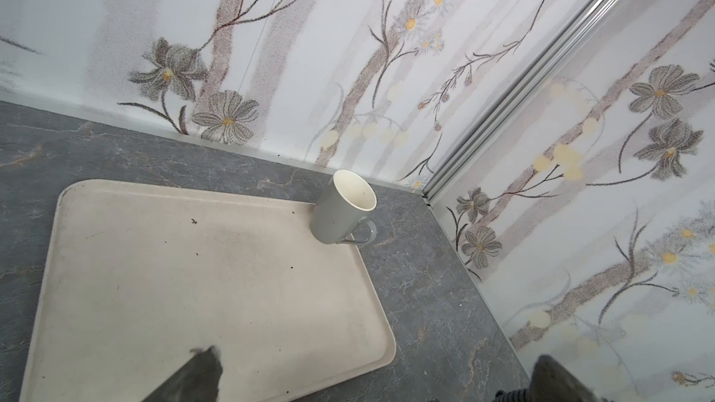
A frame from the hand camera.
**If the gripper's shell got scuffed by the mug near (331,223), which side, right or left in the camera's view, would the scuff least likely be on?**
right

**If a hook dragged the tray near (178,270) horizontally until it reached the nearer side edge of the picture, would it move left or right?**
left

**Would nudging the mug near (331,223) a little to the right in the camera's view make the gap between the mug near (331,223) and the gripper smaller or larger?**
smaller

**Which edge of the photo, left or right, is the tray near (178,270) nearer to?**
left

